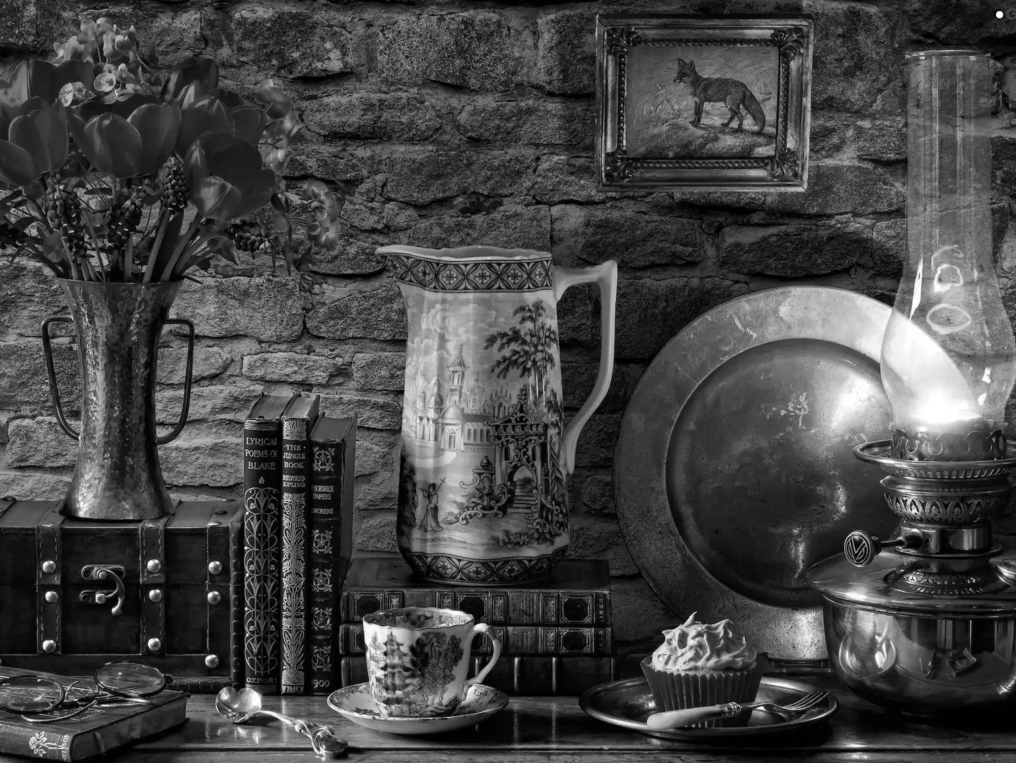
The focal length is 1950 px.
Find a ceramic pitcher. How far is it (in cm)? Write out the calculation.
Pixel: (487, 410)
Opposite edges: (481, 583), (495, 248)
Apparent span = √((495 - 481)² + (583 - 248)²) = 335 px
Actual span ≈ 24.8 cm
Depth = focal length · actual span / apparent span = 1950 · 24.8 / 335 = 144.4 cm
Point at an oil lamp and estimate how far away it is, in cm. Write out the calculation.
Pixel: (944, 445)
Opposite edges: (940, 710), (950, 49)
Apparent span = √((950 - 940)² + (710 - 49)²) = 661 px
Actual span ≈ 47.0 cm
Depth = focal length · actual span / apparent span = 1950 · 47.0 / 661 = 138.7 cm
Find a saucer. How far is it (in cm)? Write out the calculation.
Pixel: (641, 705)
Opposite edges: (578, 702), (834, 710)
Apparent span = √((834 - 578)² + (710 - 702)²) = 256 px
Actual span ≈ 18.5 cm
Depth = focal length · actual span / apparent span = 1950 · 18.5 / 256 = 140.9 cm
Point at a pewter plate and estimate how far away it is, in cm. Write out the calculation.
Pixel: (754, 459)
Opposite edges: (711, 621), (800, 285)
Apparent span = √((800 - 711)² + (621 - 285)²) = 348 px
Actual span ≈ 28.1 cm
Depth = focal length · actual span / apparent span = 1950 · 28.1 / 348 = 157.5 cm
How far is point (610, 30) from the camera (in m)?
1.606
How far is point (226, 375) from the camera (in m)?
1.657
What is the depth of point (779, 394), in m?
1.581
